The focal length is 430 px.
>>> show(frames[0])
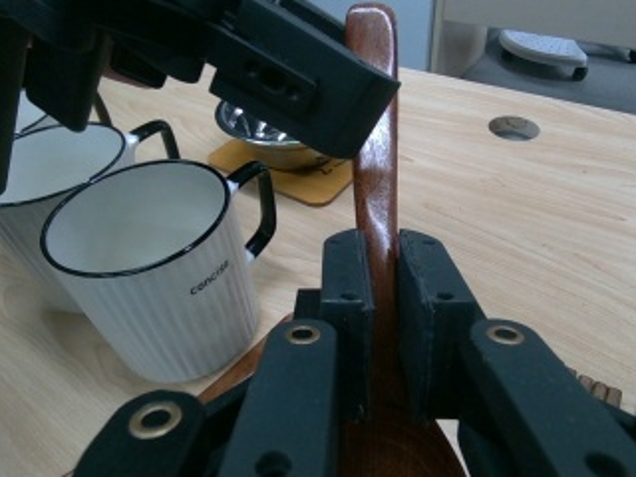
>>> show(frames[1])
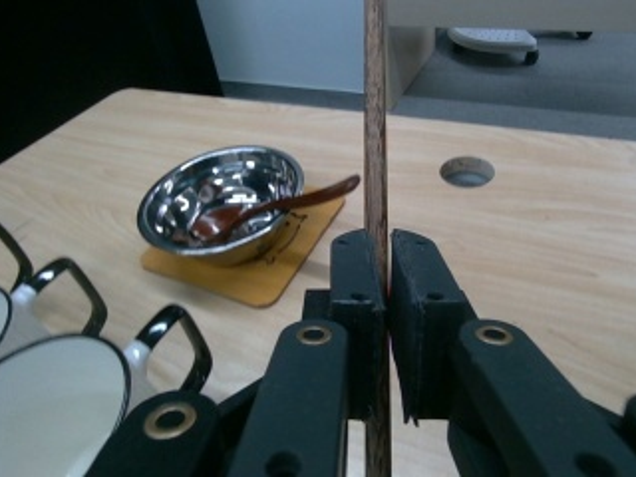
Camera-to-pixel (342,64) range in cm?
164.2
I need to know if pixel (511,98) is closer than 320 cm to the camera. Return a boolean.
True
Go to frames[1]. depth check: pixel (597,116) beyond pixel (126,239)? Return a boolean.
True
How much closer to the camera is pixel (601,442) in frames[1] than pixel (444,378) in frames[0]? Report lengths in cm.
3.0
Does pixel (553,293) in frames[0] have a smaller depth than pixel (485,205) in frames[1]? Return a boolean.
True
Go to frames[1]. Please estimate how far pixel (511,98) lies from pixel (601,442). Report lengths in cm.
178.0
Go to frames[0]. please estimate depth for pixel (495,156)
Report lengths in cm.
39.1
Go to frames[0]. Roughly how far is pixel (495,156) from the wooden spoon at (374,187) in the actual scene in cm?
33.6
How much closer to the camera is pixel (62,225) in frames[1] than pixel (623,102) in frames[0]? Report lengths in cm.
114.2
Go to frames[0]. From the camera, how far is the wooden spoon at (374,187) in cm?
9.9
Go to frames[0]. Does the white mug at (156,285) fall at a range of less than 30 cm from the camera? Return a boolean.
True
